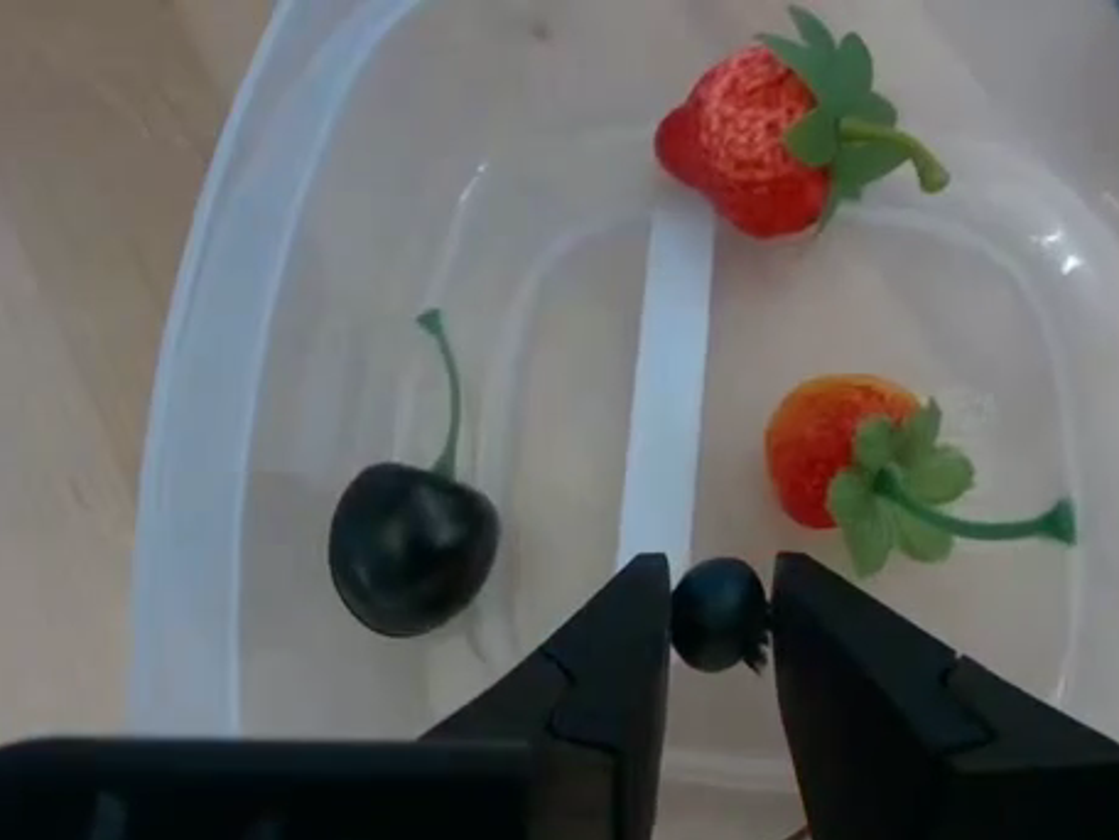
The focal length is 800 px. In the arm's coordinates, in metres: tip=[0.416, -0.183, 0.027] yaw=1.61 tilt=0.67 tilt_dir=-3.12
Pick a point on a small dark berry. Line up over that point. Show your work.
Small dark berry: pixel (717, 612)
Going straight down, the gripper lands at: (726, 589)
Gap right in the image ~ -0.002 m
Gap up in the image ~ -0.004 m
Image right, in the arm's axes = (cos(yaw), sin(yaw)) = (cos(1.61), sin(1.61)) = (-0.039, 0.999)
Image up, in the arm's axes = (-sin(yaw), cos(yaw)) = (-0.999, -0.039)
Move = gap right * image right + gap up * image up = -0.002 * (-0.039, 0.999) + (-0.004) * (-0.999, -0.039) = (0.004, -0.002) m
New position = tip + move = (0.416, -0.183) + (0.004, -0.002) = (0.420, -0.185) m
Length of the move = sqrt(0.004**2 + (-0.002)**2) = 0.004 m
Lined up already (within 0.02 m)? 0.004 < 0.02, so yes
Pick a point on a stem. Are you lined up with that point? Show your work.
Stem: pixel (450, 421)
Going straight down, the gripper lands at: (726, 589)
Gap right in the image ~ -0.045 m
Gap up in the image ~ 0.033 m
Image right, in the arm's axes = (cos(yaw), sin(yaw)) = (cos(1.61), sin(1.61)) = (-0.039, 0.999)
Image up, in the arm's axes = (-sin(yaw), cos(yaw)) = (-0.999, -0.039)
Move = gap right * image right + gap up * image up = -0.045 * (-0.039, 0.999) + 0.033 * (-0.999, -0.039) = (-0.031, -0.046) m
New position = tip + move = (0.416, -0.183) + (-0.031, -0.046) = (0.385, -0.229) m
Length of the move = sqrt((-0.031)**2 + (-0.046)**2) = 0.055 m
Lined up (within 0.02 m)? 0.055 >= 0.02, so no
